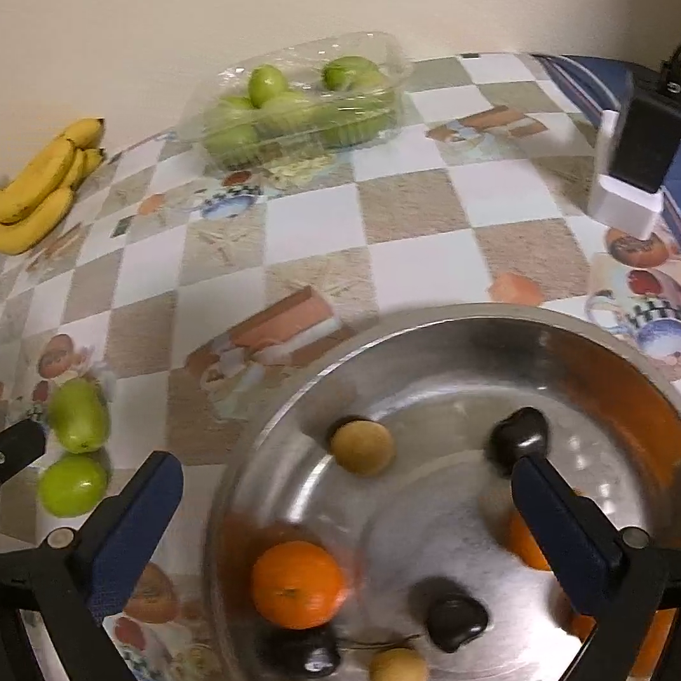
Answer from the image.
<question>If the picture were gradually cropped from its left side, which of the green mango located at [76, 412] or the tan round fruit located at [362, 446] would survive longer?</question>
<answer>The tan round fruit.</answer>
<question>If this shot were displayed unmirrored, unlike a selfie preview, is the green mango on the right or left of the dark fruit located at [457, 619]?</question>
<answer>Left.</answer>
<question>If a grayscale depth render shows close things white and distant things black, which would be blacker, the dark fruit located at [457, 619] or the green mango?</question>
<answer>The green mango.</answer>
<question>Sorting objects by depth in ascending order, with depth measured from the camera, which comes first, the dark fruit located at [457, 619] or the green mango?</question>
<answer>The dark fruit.</answer>
